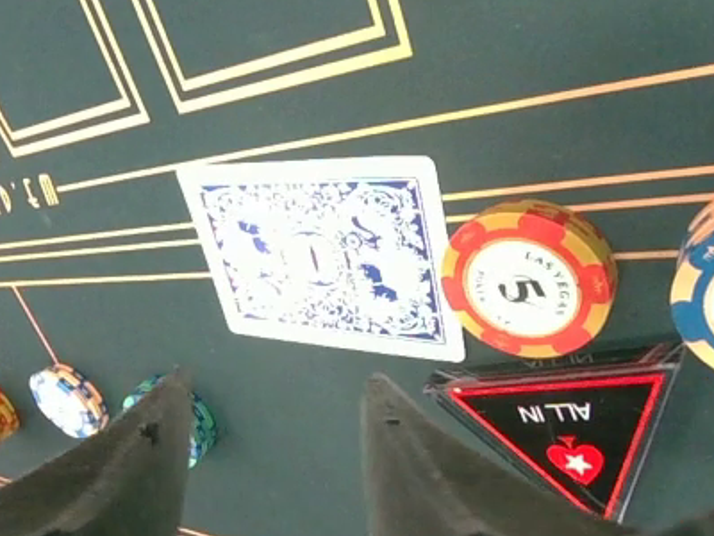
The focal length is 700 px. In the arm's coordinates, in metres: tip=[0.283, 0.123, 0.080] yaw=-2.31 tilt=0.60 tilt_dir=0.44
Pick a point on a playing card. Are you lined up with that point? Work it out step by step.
Playing card: pixel (322, 247)
Going straight down, the gripper lands at: (404, 249)
Gap right in the image ≈ -0.025 m
Gap up in the image ≈ -0.008 m
Image right, in the arm's axes = (cos(yaw), sin(yaw)) = (cos(-2.31), sin(-2.31)) = (-0.674, -0.739)
Image up, in the arm's axes = (-sin(yaw), cos(yaw)) = (0.739, -0.674)
Move = gap right · image right + gap up · image up = -0.025 · (-0.674, -0.739) + (-0.008) · (0.739, -0.674) = (0.011, 0.024) m
Goal = tip + move = (0.283, 0.123) + (0.011, 0.024) = (0.294, 0.147) m
Length of the move = √(0.011² + 0.024²) = 0.026 m
Lined up (within 0.02 m)? 0.026 ≥ 0.02, so no
